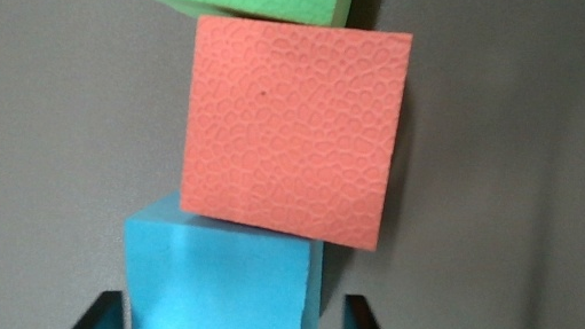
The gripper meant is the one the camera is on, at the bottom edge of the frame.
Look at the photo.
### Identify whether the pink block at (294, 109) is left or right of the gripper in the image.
right

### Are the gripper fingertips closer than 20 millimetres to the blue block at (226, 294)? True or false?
False

